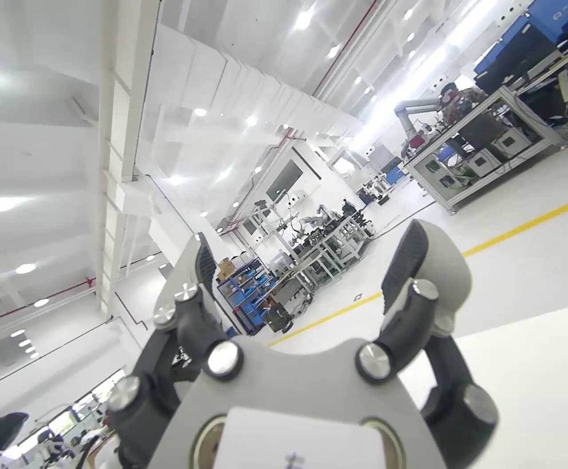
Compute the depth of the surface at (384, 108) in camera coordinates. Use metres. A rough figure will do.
Roughly 5.81 metres
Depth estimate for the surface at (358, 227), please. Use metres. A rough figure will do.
Roughly 4.79 metres
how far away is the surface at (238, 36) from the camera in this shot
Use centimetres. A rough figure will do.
Roughly 349 centimetres
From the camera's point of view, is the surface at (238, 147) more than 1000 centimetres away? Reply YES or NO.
NO
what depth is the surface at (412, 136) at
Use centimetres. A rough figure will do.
Roughly 307 centimetres
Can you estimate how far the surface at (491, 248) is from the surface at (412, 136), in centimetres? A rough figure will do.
Roughly 213 centimetres
